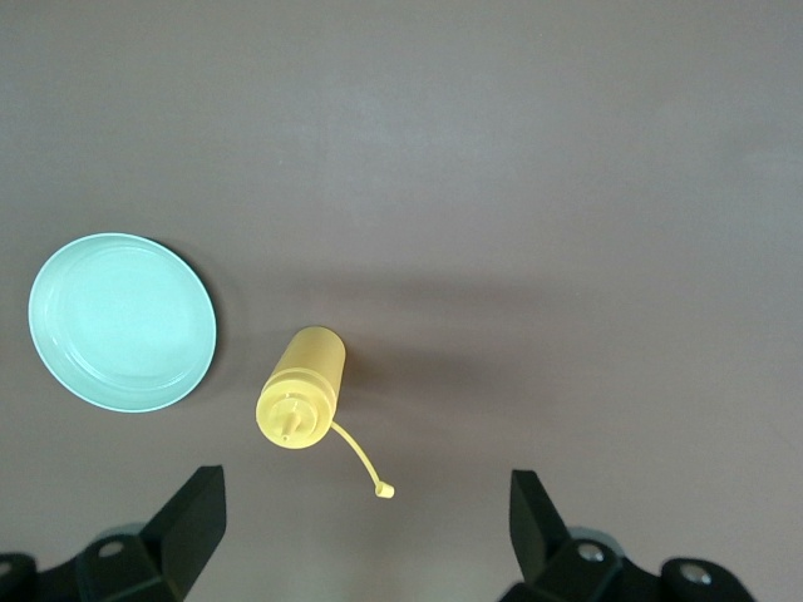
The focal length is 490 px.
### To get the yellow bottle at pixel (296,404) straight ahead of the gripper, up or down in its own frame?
down

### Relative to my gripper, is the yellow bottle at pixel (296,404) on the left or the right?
left

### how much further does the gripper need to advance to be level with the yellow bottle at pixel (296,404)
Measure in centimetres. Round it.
~21 centimetres

